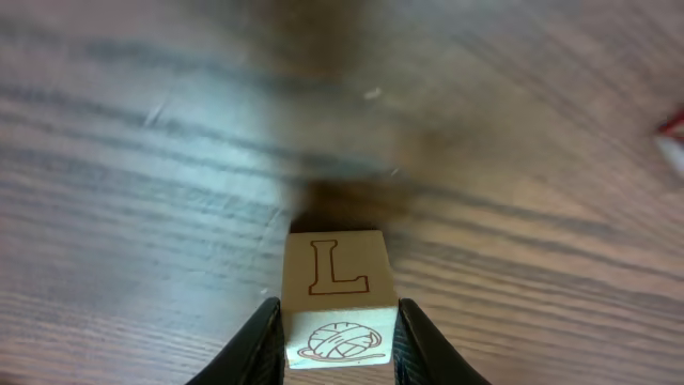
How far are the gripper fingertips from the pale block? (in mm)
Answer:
8 millimeters
